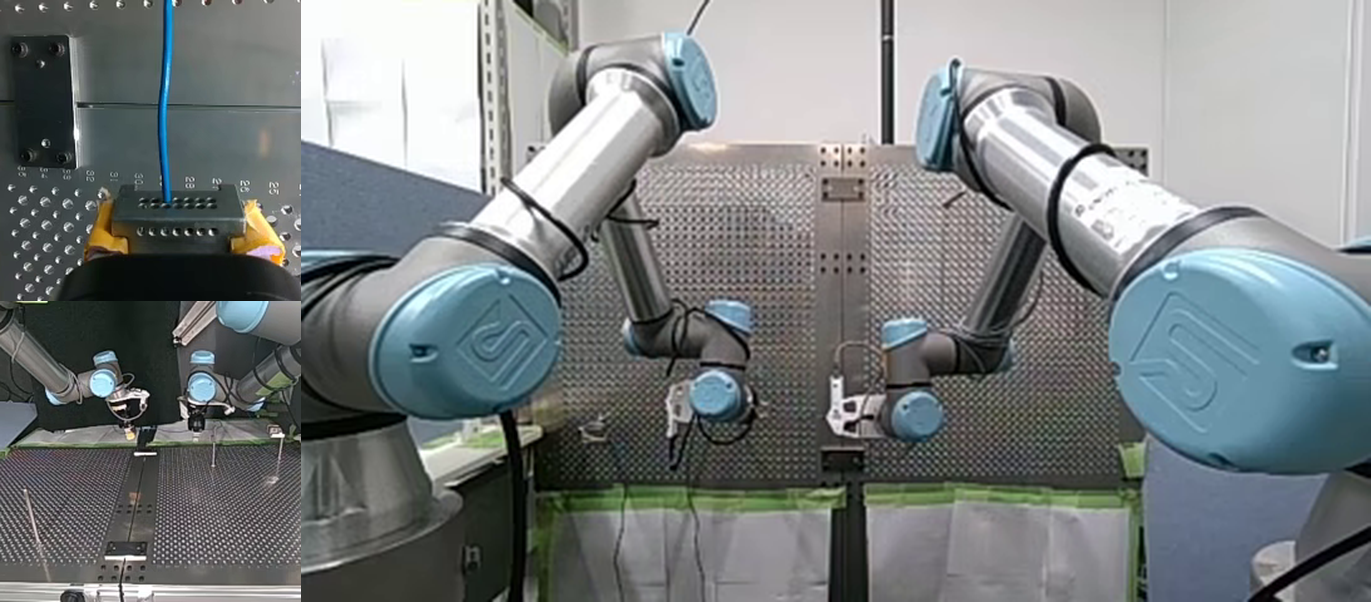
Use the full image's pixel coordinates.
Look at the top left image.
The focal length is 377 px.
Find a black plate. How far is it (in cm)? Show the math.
Pixel: (44, 99)
Edge pixels: (40, 37), (45, 167)
Size in the image = √((45 − 40)² + (167 − 37)²) = 130 px
Physical size ≈ 9.8 cm
Depth = focal length × physical size ÷ size in the image = 377 × 9.8 ÷ 130 = 28.4 cm
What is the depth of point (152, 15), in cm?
26.1
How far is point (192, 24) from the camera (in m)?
0.256
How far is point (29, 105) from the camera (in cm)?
29.3
